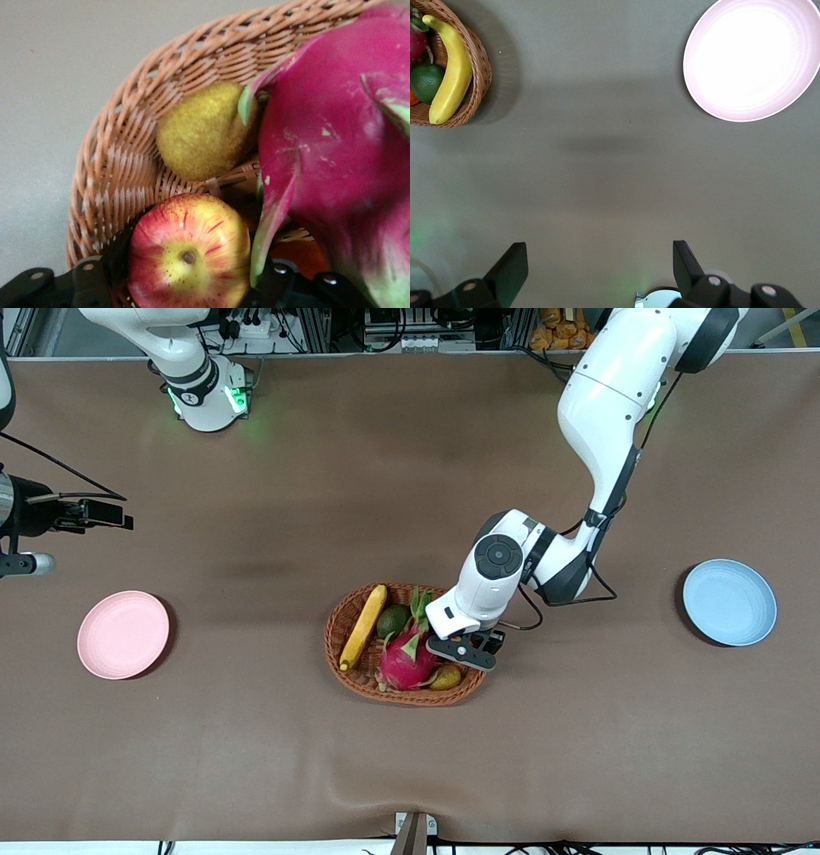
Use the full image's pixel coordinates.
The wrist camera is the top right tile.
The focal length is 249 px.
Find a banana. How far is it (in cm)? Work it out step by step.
Position in the image: (450, 71)
Opposite edges: (446, 23), (452, 115)
Span in the image = √((452 - 446)² + (115 - 23)²) = 92 px
Actual span ≈ 16.5 cm
Distance = focal length × actual span / span in the image = 249 × 16.5 / 92 = 44.7 cm
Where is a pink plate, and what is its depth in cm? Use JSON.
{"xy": [752, 57], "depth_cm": 38.9}
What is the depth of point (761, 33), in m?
0.38
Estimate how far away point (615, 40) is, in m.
0.43
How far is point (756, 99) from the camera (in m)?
0.41
